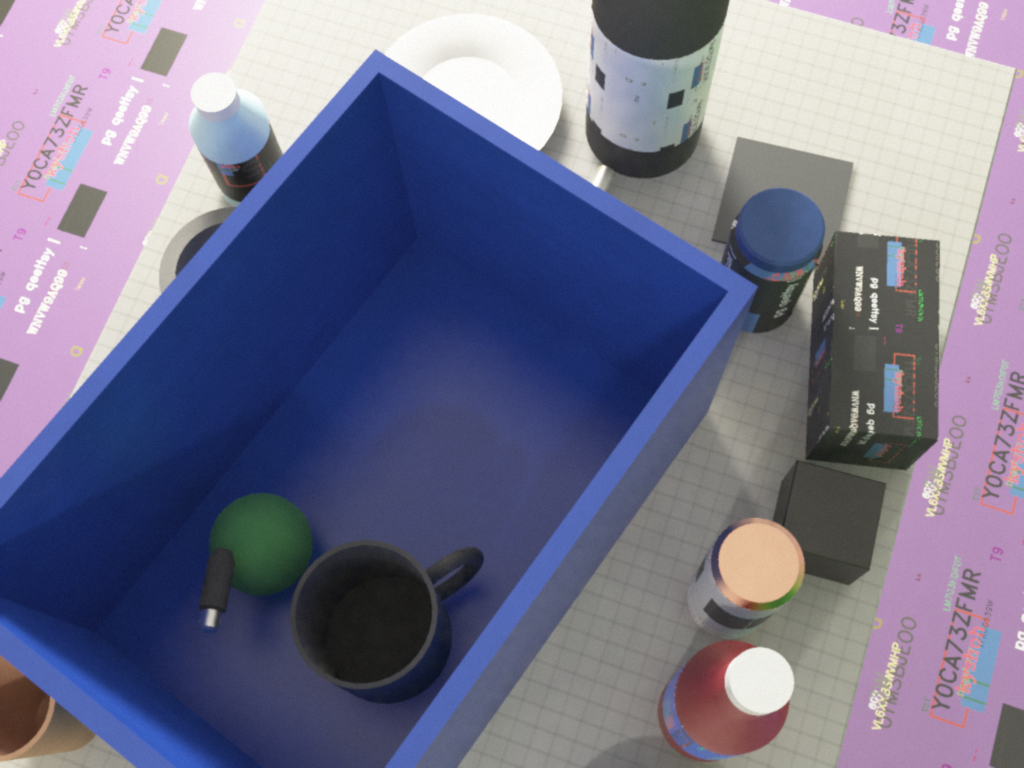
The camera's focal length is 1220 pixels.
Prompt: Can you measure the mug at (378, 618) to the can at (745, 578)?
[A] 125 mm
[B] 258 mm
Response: B

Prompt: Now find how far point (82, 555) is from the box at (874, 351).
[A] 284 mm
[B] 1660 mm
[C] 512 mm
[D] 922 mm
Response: C

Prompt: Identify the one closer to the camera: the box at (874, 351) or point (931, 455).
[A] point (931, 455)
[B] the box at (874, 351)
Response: B

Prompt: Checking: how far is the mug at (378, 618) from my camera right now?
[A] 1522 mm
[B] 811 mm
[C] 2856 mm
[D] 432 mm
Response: B

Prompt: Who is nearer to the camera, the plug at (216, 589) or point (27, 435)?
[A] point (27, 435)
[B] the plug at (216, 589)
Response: B

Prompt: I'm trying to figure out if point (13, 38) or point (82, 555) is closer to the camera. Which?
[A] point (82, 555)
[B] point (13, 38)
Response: A

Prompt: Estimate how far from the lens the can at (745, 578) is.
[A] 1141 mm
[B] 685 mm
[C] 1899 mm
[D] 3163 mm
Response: B

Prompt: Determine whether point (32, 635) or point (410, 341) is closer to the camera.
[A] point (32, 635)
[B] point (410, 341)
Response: A

